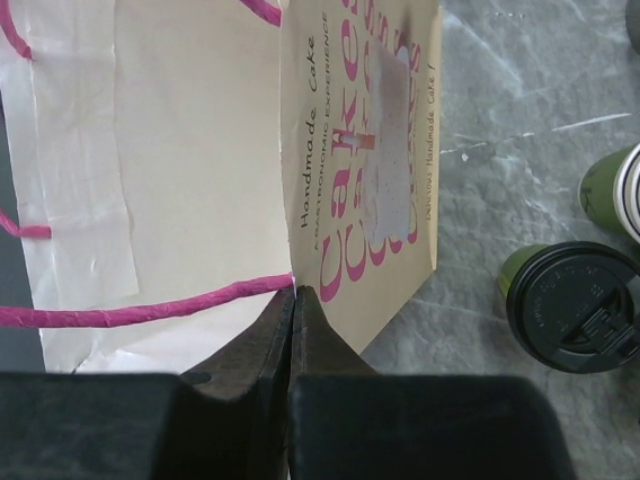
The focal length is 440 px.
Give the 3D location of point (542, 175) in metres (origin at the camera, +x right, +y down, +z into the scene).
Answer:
(0.197, -0.057, 0.394)

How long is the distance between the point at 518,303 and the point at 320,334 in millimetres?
244

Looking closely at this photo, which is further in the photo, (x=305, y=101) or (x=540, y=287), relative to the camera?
(x=540, y=287)

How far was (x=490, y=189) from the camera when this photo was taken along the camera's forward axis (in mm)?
403

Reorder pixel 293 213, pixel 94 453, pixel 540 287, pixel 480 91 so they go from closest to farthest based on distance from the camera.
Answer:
pixel 94 453
pixel 293 213
pixel 540 287
pixel 480 91

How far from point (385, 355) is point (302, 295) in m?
0.328

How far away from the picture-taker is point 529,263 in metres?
0.302

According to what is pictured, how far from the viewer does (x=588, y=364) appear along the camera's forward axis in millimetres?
290

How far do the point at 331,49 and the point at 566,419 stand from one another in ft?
1.360

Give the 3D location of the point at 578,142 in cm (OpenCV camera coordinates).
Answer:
(22.5, -8.5, 38.6)

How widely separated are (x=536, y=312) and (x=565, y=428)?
0.194 m

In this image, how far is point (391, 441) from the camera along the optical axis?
31mm

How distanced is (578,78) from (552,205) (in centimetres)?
11.0

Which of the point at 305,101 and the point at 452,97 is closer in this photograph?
the point at 305,101

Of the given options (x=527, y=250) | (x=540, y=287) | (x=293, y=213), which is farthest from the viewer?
(x=527, y=250)

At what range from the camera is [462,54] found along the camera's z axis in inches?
15.57

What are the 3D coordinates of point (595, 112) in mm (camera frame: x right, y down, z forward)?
(237, -110, 381)

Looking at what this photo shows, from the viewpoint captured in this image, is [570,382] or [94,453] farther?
[570,382]

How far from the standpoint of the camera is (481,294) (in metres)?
0.414

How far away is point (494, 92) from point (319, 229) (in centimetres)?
31.1

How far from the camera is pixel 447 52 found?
1.303 feet

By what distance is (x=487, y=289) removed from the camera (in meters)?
0.413

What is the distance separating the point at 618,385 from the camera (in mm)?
401
